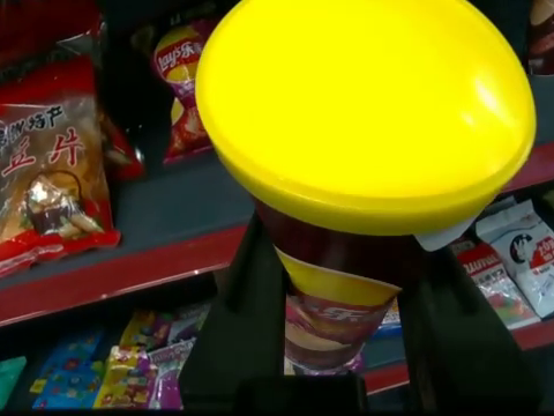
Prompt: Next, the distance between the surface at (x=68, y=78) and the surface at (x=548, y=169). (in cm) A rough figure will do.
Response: Straight line: 57 centimetres.

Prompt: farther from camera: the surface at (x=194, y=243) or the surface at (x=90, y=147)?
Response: Looks like the surface at (x=90, y=147).

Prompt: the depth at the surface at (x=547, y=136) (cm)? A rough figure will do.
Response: 36 centimetres.

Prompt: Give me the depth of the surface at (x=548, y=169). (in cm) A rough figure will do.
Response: It's roughly 35 centimetres from the lens.

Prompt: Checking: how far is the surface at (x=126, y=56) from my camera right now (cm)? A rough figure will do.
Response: It's about 56 centimetres away.

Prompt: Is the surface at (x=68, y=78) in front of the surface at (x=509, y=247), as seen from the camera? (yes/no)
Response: Yes.

